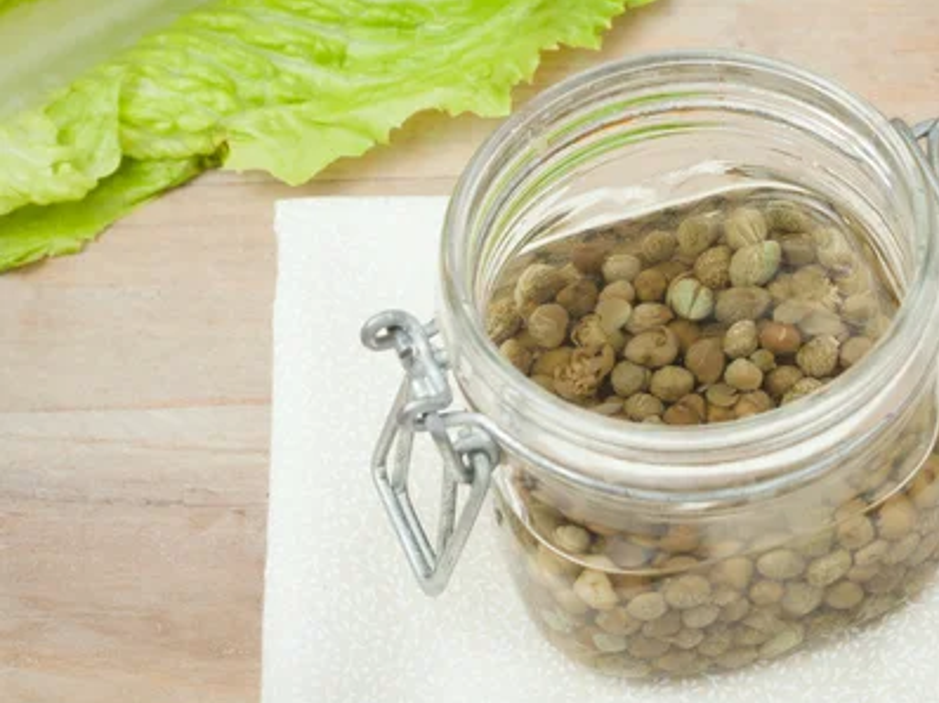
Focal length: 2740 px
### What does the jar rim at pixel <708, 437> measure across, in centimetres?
8.6 centimetres

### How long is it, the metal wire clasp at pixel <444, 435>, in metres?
0.051 metres

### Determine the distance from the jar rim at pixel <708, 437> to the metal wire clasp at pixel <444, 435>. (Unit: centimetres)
5.2 centimetres

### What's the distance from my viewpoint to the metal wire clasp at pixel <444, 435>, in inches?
19.4 inches

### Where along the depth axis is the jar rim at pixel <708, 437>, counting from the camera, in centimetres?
46.9 centimetres

